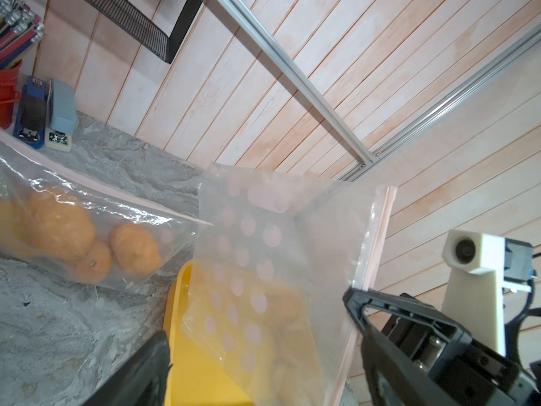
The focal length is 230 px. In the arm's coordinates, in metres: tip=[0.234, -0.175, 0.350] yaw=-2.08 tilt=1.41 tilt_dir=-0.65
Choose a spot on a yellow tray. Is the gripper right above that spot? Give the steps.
Yellow tray: pixel (200, 384)
Where the gripper would land: below the picture
Error right in the picture: about 0.153 m
Error up in the picture: about 0.075 m
Picture right, in the arm's axes = (cos(yaw), sin(yaw)) = (cos(-2.08), sin(-2.08)) = (-0.487, -0.873)
Picture up, in the arm's axes = (-sin(yaw), cos(yaw)) = (0.873, -0.487)
Move = error right * picture right + error up * picture up = 0.153 * (-0.487, -0.873) + 0.075 * (0.873, -0.487) = (-0.009, -0.170) m
New position = tip + move = (0.234, -0.175) + (-0.009, -0.170) = (0.225, -0.345) m
Distance to move = sqrt((-0.009)^2 + (-0.170)^2) = 0.170 m
Lined up (within 0.02 m)? 0.170 >= 0.02, so no
